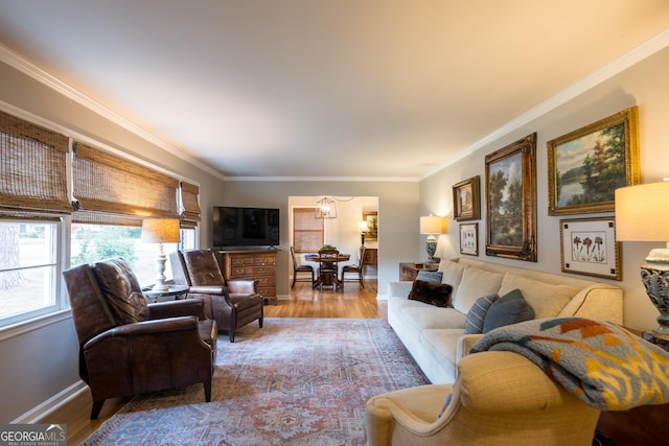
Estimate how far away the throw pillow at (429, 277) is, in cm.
371.0
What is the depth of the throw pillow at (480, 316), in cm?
235.4
